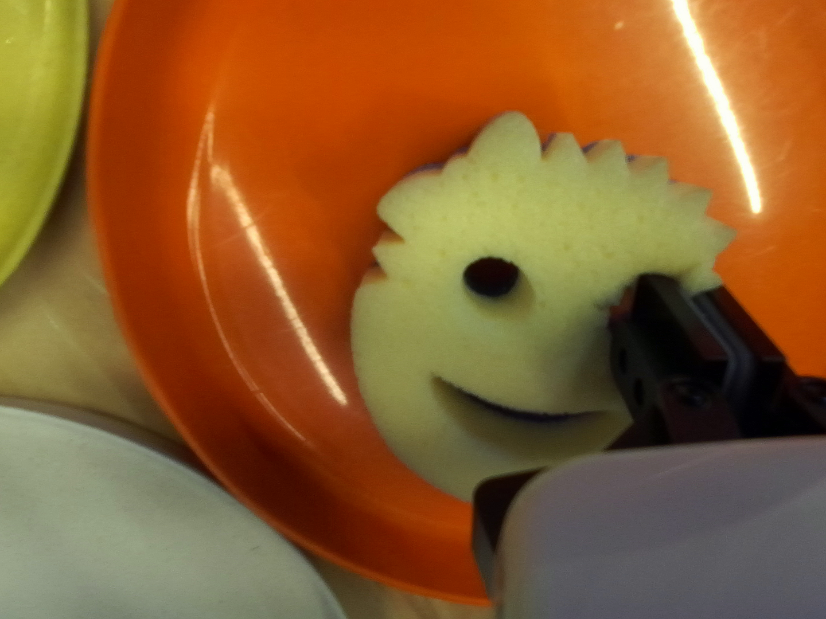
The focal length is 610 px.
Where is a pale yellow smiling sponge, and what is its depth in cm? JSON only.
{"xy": [581, 215], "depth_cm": 14.1}
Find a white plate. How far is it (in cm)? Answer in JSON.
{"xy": [50, 521], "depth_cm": 21.4}
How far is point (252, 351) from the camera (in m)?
0.197
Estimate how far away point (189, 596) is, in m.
0.228
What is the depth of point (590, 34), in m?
0.172
